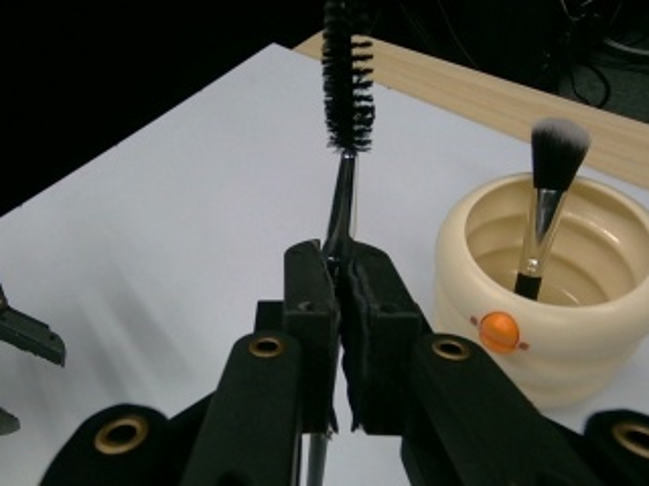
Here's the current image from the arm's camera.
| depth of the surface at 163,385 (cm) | 31 |
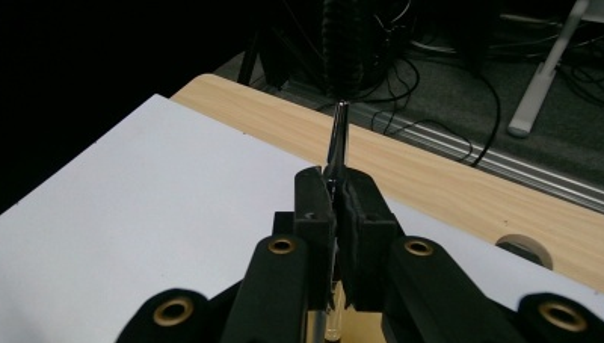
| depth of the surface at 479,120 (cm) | 132 |
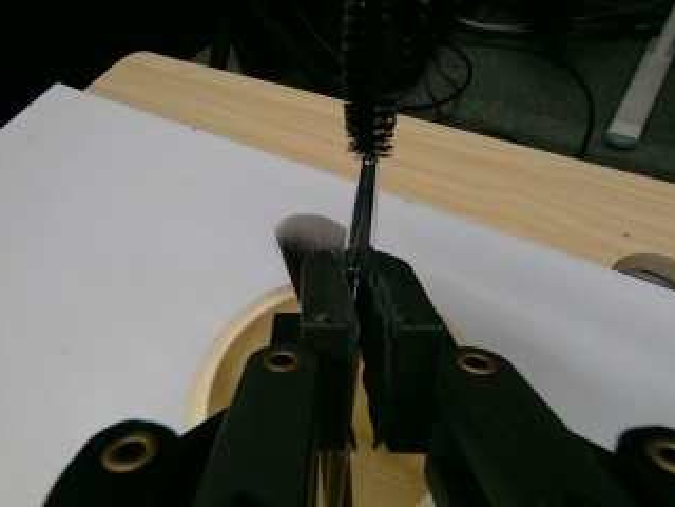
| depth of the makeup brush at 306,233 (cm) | 14 |
